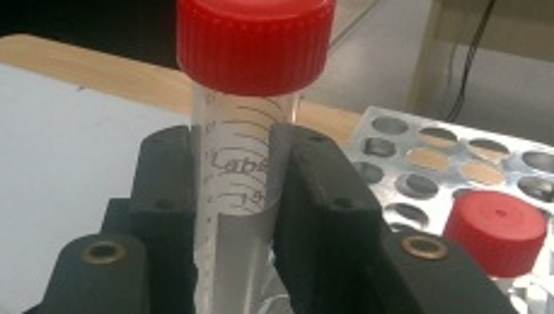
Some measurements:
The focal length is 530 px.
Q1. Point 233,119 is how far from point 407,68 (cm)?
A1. around 221.0 cm

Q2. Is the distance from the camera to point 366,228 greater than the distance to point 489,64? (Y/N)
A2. N

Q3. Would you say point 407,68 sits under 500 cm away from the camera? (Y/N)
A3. Y

